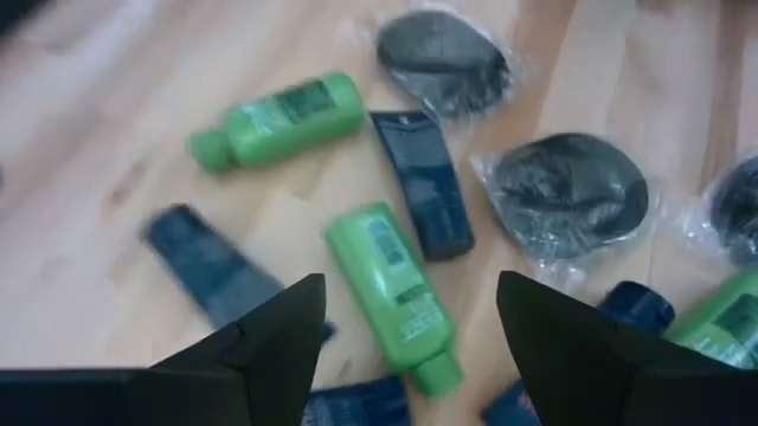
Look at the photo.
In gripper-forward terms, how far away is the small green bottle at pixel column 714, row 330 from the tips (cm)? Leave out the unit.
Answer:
6.1
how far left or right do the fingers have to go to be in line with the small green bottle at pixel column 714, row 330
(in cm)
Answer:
right: 15.4
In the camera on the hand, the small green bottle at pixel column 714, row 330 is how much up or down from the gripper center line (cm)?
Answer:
down: 6.1
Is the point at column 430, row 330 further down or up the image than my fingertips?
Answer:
down
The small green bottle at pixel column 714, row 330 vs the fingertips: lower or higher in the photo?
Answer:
lower
